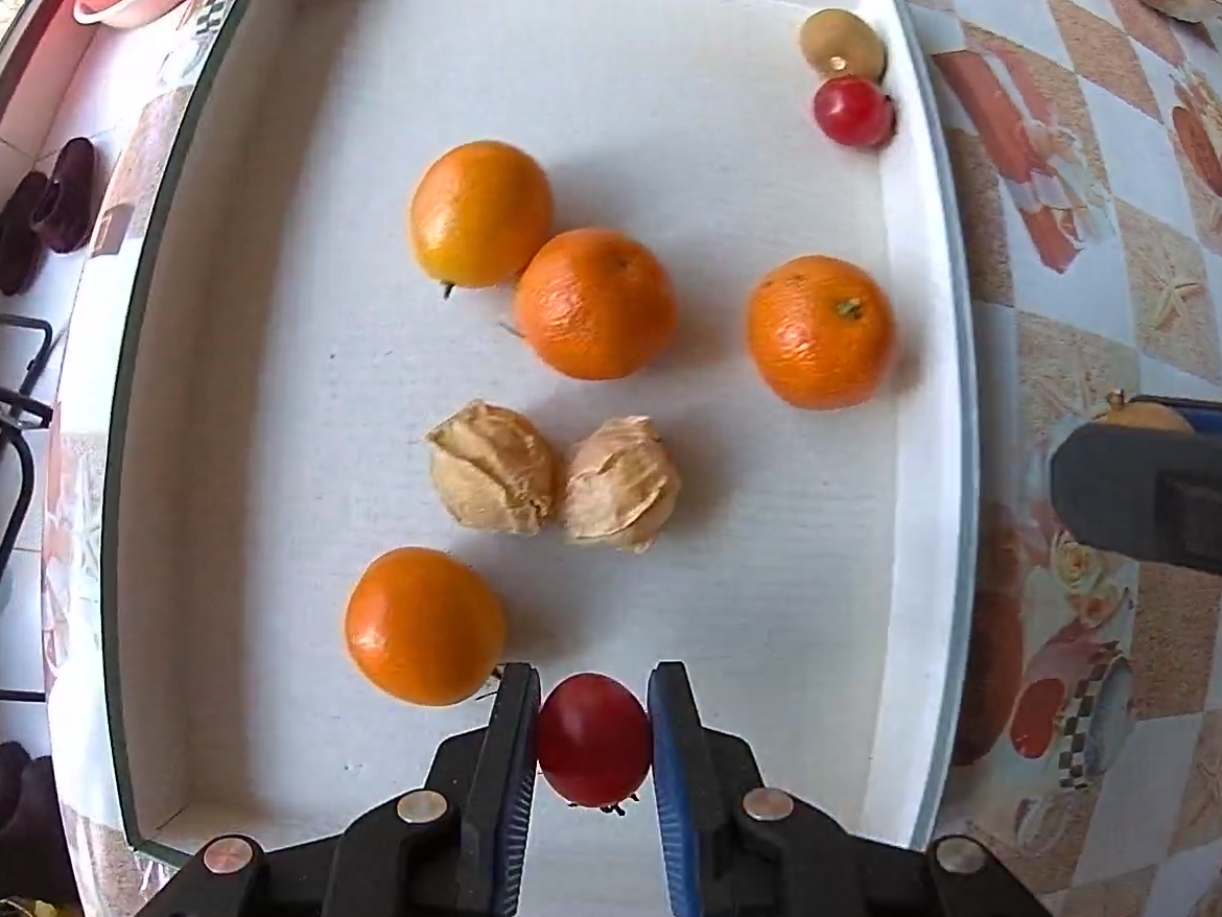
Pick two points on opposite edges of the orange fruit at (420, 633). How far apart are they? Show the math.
True size: about 3.5 cm
Endpoints: (389, 692), (459, 562)
Size in the image = sqrt((459 - 389)^2 + (692 - 562)^2) = 148 px
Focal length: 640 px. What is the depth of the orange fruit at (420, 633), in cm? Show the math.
Depth = focal length * true size / size in the image = 640 * 3.5 / 148 = 15.1 cm
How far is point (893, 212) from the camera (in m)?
0.162
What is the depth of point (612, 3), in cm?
16.8
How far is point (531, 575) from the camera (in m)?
0.165
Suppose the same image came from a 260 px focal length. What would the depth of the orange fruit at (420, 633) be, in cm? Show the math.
Depth = focal length * true size / size in the image = 260 * 3.5 / 148 = 6.1 cm
